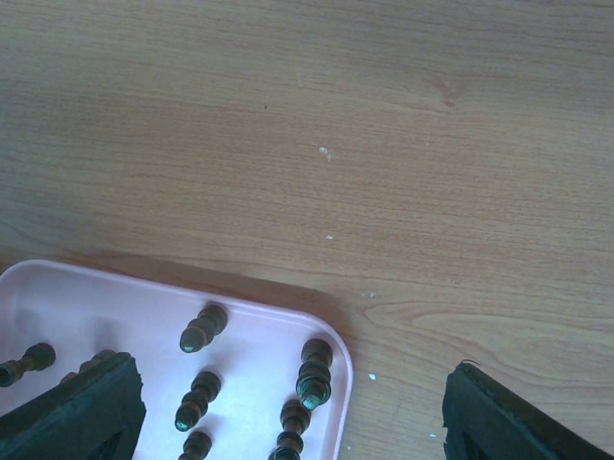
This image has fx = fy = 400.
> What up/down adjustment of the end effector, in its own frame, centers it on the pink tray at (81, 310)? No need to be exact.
down: 71 millimeters
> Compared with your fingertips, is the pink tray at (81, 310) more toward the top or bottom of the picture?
top
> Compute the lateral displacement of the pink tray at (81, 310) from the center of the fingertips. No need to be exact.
left: 132 millimeters
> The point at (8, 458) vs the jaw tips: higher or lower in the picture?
lower
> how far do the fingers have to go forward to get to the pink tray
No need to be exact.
roughly 125 millimeters
